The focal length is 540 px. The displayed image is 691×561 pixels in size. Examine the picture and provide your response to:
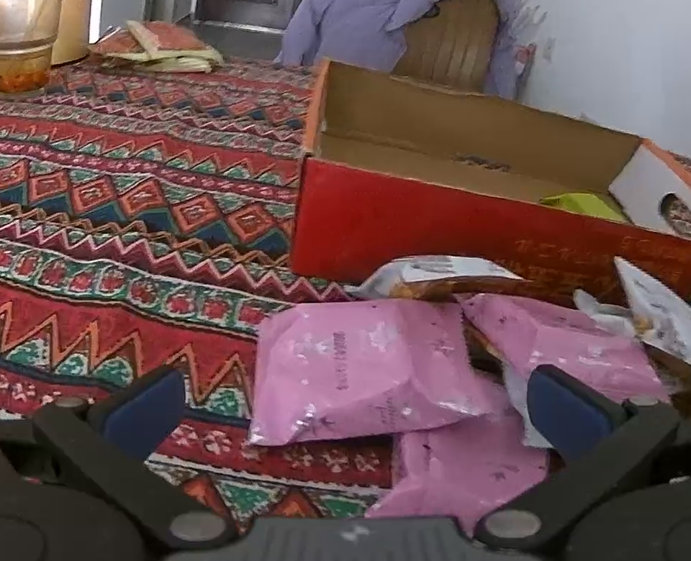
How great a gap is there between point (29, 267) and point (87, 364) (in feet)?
0.26

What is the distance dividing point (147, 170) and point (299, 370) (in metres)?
0.22

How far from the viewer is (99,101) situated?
1.459 feet

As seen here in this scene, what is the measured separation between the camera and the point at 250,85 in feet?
1.82

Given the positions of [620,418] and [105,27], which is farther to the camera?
[105,27]

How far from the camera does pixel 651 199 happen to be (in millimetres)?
434

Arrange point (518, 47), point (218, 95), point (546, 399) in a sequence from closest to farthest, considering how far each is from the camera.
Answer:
point (546, 399) → point (218, 95) → point (518, 47)

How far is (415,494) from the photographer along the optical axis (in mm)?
172

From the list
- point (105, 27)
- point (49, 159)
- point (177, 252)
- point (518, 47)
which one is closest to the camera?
point (177, 252)

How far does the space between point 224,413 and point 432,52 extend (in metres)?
1.14

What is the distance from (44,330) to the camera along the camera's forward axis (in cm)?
21.6

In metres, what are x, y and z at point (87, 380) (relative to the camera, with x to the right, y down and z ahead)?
(-0.105, 0.042, 0.200)

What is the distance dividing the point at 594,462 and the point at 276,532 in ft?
0.16

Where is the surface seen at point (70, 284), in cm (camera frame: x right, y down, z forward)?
(-13.7, 0.4, 24.4)

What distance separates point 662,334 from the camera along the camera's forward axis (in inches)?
8.17

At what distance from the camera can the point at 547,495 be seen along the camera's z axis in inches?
2.64

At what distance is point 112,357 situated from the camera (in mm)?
214

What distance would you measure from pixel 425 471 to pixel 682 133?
1269 millimetres

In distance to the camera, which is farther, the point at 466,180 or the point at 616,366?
the point at 466,180

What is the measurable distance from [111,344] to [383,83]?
32.9cm

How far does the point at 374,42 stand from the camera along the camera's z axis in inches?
44.62

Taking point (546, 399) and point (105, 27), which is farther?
point (105, 27)

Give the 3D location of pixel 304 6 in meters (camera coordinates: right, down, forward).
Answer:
(-0.101, -0.642, 1.147)
